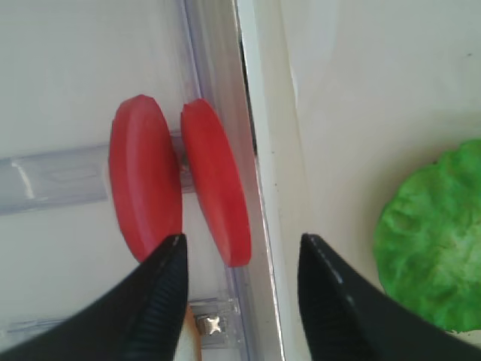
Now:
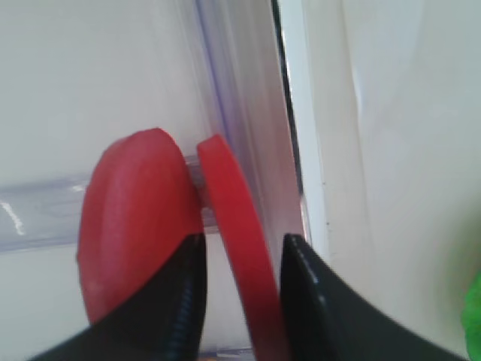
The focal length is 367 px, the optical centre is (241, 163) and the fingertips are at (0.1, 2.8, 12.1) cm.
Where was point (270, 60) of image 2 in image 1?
[234, 57]
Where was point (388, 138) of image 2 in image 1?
[316, 118]
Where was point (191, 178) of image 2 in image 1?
[172, 146]
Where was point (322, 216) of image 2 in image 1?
[271, 177]
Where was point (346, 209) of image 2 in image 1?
[288, 172]
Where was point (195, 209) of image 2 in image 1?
[175, 172]
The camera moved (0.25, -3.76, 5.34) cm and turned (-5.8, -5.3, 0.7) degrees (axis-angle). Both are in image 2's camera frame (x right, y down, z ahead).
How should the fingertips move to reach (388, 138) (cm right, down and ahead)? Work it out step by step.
Same point in image 1: (316, 118)
Lens distortion: small
Without the rotation = (316, 118) rotated by (5.8, 5.3, -0.7) degrees = (353, 77)
Parallax in y = 77 - 138 = -61 px
Pixels from centre = 77 - 163 = -86 px
Depth = (focal length * move down - pixels from centre * move ahead) / parallax = (367 * (-3.76) - (-86) * 5.34) / (-61) = (-1379.92 - (-459.24)) / (-61) = -920.68 / (-61) = 15.1 cm
Right of the camera = (x - centre x) * depth / focal length = (388 - 241) * 15.1 / 367 = 6.0 cm
Down from the camera = (y - centre y) * depth / focal length = (138 - 163) * 15.1 / 367 = -1.0 cm
From the fingertips = (right, down, depth) - fingertips = (6.0, -1.0, 15.1) - (0.1, 2.8, 12.1) = (5.9, -3.8, 3.0) cm
Would the fingertips close on that exact spot? no
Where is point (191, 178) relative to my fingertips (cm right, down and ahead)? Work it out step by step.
Same point in image 1: (172, 146)
Lens distortion: small
Without the rotation = (172, 146) rotated by (5.8, 5.3, -0.7) degrees = (206, 110)
Parallax in y = 110 - 178 = -68 px
Pixels from centre = 110 - 163 = -53 px
Depth = (focal length * move down - pixels from centre * move ahead) / parallax = (367 * (-3.76) - (-53) * 5.34) / (-68) = (-1379.92 - (-283.02)) / (-68) = -1096.9 / (-68) = 16.1 cm
Right of the camera = (x - centre x) * depth / focal length = (191 - 241) * 16.1 / 367 = -2.2 cm
Down from the camera = (y - centre y) * depth / focal length = (178 - 163) * 16.1 / 367 = 0.7 cm
From the fingertips = (right, down, depth) - fingertips = (-2.2, 0.7, 16.1) - (0.1, 2.8, 12.1) = (-2.3, -2.1, 4.0) cm
Would the fingertips close on that exact spot? no
